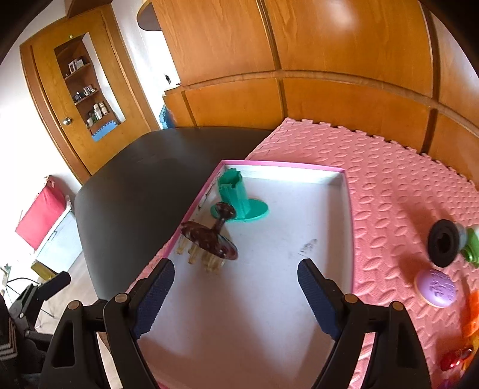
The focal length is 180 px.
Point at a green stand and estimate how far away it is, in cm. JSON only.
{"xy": [236, 197], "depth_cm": 20.2}
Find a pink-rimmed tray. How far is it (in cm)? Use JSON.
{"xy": [346, 209], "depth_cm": 18.5}
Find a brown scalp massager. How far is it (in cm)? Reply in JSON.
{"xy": [210, 242], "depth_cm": 15.9}
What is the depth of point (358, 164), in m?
0.258
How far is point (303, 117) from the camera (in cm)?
40.3
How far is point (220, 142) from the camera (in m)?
0.466
